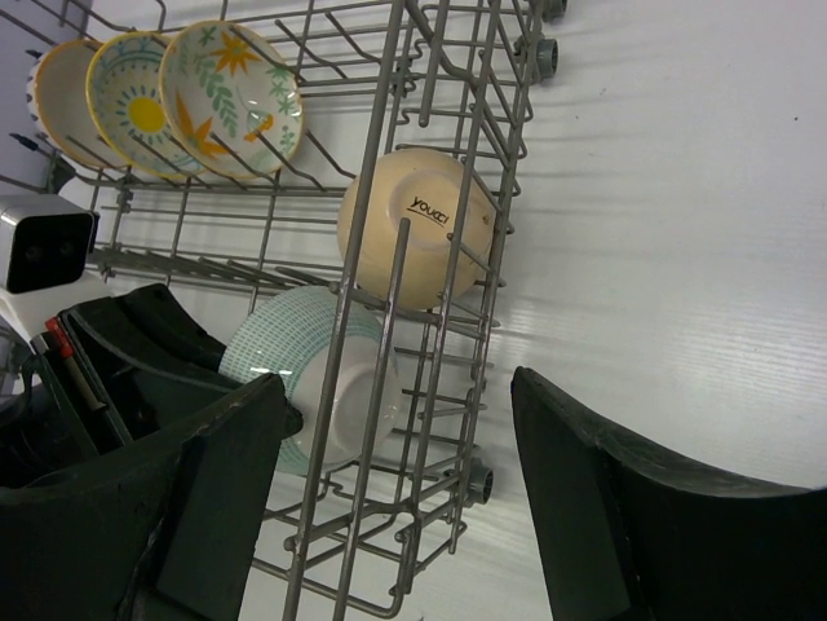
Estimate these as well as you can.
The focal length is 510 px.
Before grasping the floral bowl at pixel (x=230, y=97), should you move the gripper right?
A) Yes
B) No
B)
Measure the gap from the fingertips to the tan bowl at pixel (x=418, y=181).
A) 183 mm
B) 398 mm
A)
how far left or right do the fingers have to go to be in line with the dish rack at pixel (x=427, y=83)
11 mm to the right.
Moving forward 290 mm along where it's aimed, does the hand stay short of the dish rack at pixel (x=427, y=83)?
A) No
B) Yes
A)
